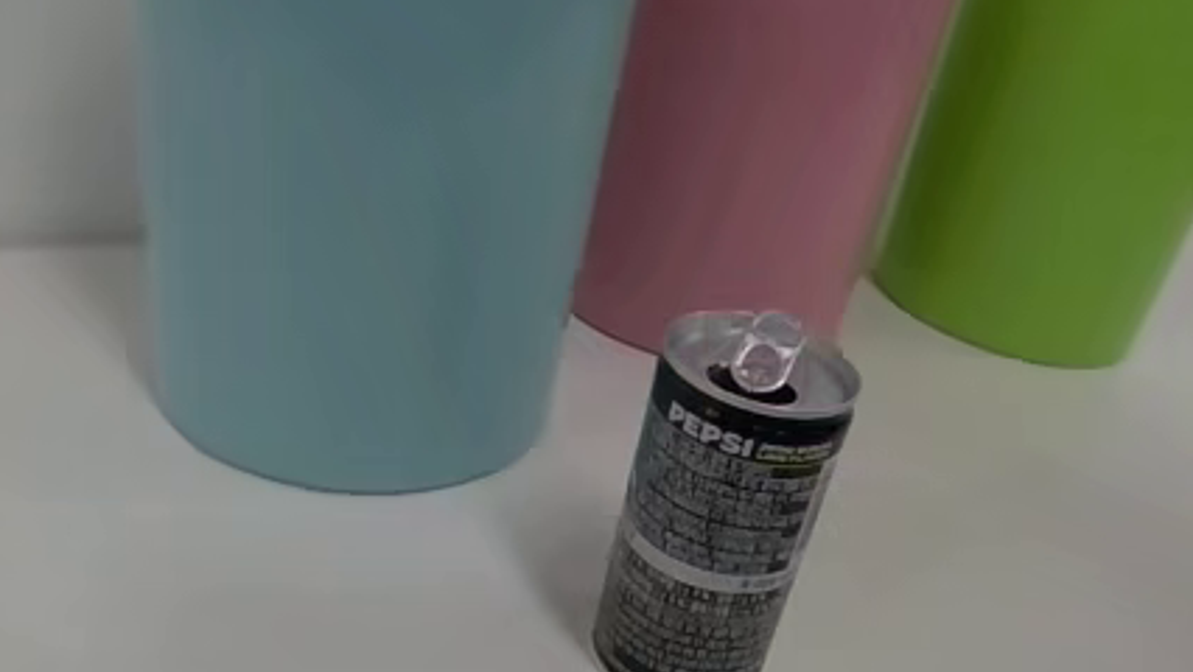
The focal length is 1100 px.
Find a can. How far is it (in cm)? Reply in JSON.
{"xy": [726, 511], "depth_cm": 28.0}
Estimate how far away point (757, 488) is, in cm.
27.6
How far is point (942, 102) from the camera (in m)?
0.568
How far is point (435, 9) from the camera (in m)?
0.291
